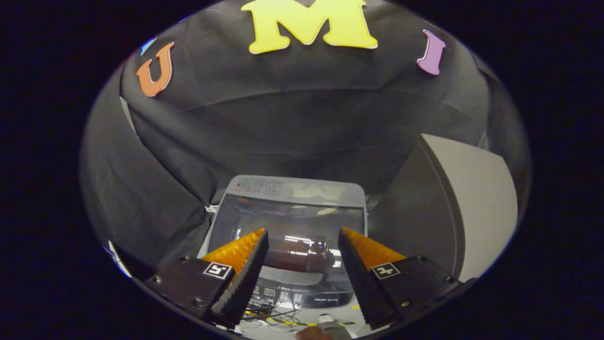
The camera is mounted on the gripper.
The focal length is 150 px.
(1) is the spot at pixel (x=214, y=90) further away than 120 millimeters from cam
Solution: Yep.
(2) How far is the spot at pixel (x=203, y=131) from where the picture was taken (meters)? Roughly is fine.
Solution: Looks like 0.36 meters.
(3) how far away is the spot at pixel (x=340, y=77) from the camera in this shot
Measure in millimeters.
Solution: I'd say 222 millimeters.
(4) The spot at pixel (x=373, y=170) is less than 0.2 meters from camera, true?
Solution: Nope.
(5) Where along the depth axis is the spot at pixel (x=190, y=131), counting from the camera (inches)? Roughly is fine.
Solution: Somewhere near 14 inches.
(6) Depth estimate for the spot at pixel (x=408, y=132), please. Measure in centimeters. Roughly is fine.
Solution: That's 32 centimeters.
